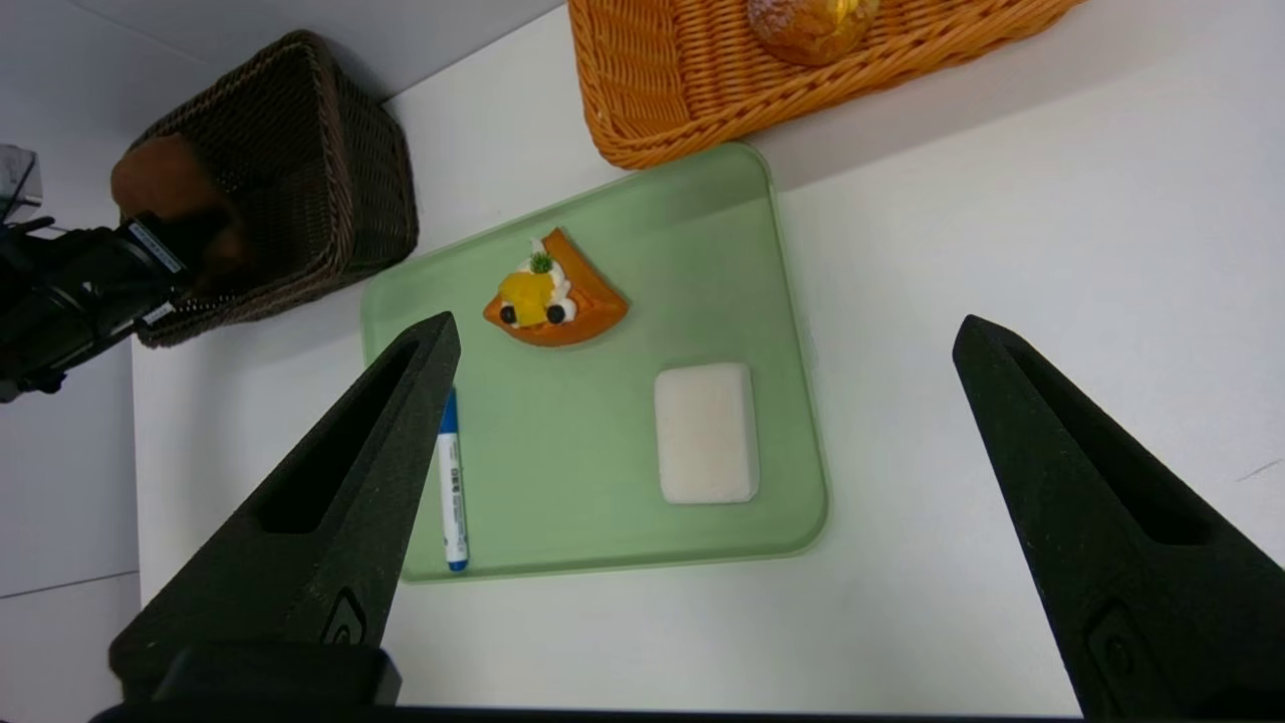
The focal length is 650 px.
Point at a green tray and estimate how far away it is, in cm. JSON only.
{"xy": [568, 510], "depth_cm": 47.6}
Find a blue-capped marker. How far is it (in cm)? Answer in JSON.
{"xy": [462, 543], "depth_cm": 50.9}
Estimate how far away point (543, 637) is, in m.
0.479
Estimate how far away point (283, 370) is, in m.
0.648
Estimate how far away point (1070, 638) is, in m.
0.082
